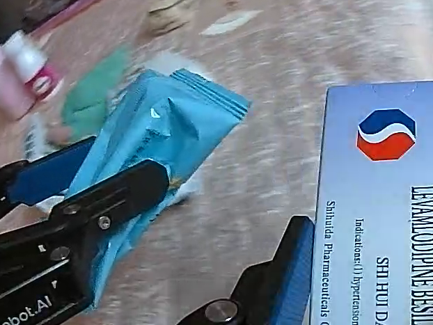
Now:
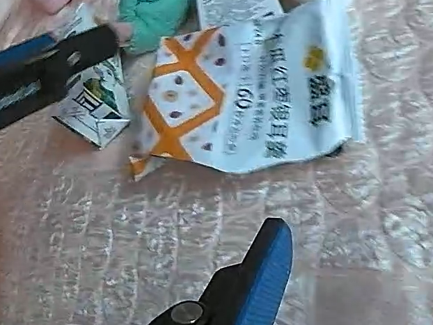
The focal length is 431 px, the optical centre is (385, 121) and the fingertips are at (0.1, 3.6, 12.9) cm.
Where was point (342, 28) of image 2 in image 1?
[181, 125]
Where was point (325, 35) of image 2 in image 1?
[168, 132]
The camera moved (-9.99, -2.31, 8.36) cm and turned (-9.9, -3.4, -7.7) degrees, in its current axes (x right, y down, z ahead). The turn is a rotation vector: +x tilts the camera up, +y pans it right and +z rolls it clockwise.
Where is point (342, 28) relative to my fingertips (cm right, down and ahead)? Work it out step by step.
In image 1: (181, 125)
Lens distortion: too large to triangulate
Estimated depth ~ 19.9 cm
Right of the camera = (x - centre x) * depth / focal length = (342 - 385) * 19.9 / 431 = -2.0 cm
Down from the camera = (y - centre y) * depth / focal length = (28 - 121) * 19.9 / 431 = -4.3 cm
From the fingertips = (right, down, depth) - fingertips = (-2.0, -4.3, 19.9) - (0.1, 3.6, 12.9) = (-2.1, -7.9, 7.0) cm
Between the fingers? no
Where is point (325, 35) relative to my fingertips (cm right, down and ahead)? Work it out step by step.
In image 1: (168, 132)
Lens distortion: too large to triangulate
Estimated depth ~ 19.5 cm
Right of the camera = (x - centre x) * depth / focal length = (325 - 385) * 19.5 / 431 = -2.7 cm
Down from the camera = (y - centre y) * depth / focal length = (35 - 121) * 19.5 / 431 = -3.9 cm
From the fingertips = (right, down, depth) - fingertips = (-2.7, -3.9, 19.5) - (0.1, 3.6, 12.9) = (-2.8, -7.5, 6.6) cm
Between the fingers? no
